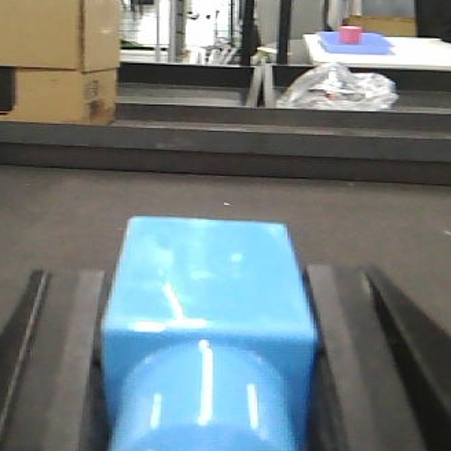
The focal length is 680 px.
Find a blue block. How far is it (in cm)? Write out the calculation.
Pixel: (209, 326)
Edge pixels: (102, 351), (314, 351)
Apparent span = 314 - 102 = 212 px
Actual span ≈ 2.7 cm
Depth = focal length · actual span / apparent span = 680 · 2.7 / 212 = 8.7 cm
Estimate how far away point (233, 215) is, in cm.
91.5
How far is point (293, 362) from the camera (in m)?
0.088
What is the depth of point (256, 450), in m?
0.076
